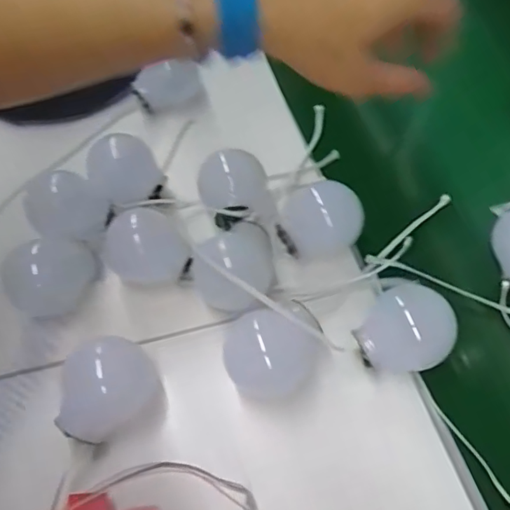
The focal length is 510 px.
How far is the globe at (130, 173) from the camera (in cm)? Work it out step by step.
Edges: (97, 141), (151, 194)
Real size ~ 6.9 cm
Size in pixels = sqrt((151 - 97)**2 + (194 - 141)**2) = 76 px
Distance from the camera = focal length * real size / size in pixels = 510 * 6.9 / 76 = 46.3 cm
